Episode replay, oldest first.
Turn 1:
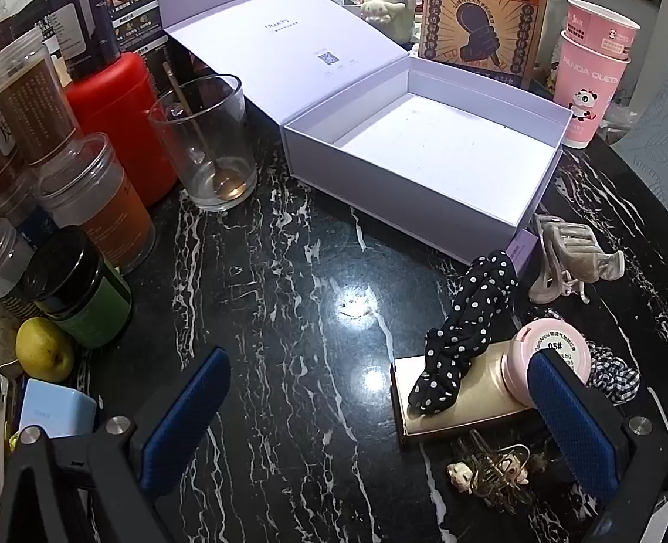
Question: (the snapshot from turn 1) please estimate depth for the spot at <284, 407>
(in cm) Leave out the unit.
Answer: 22.5

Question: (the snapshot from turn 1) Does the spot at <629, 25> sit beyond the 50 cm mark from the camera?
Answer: No

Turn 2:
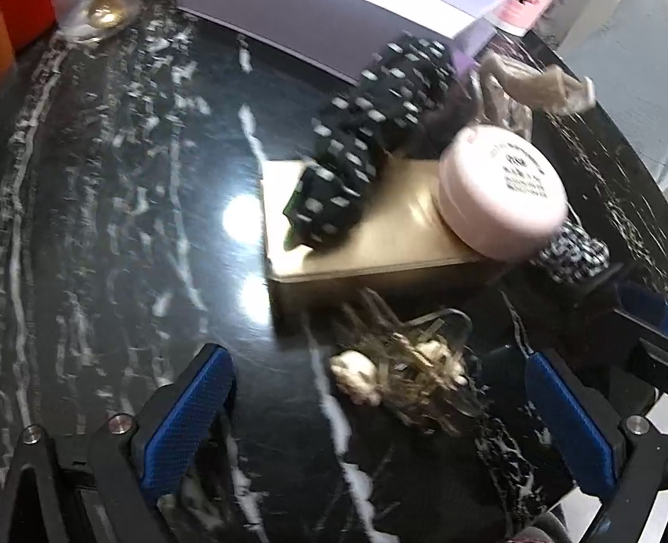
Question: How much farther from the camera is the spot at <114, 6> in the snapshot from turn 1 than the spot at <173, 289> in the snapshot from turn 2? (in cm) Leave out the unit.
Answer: 13.7

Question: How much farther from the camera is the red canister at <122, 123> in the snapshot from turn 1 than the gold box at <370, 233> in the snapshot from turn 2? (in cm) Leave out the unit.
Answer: 15.8

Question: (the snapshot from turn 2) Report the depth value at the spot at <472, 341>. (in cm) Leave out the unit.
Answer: 14.9

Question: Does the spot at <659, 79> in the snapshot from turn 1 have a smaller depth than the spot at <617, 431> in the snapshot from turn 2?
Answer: No

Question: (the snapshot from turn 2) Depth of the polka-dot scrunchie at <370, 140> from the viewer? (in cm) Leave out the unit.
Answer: 9.7

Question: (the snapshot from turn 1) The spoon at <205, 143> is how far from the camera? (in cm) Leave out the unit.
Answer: 27.2

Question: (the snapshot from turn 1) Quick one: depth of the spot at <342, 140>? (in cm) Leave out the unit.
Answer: 38.1

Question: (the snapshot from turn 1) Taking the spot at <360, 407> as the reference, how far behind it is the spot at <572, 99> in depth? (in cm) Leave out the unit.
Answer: 8.6

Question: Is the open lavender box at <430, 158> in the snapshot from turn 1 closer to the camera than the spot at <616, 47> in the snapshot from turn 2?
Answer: Yes

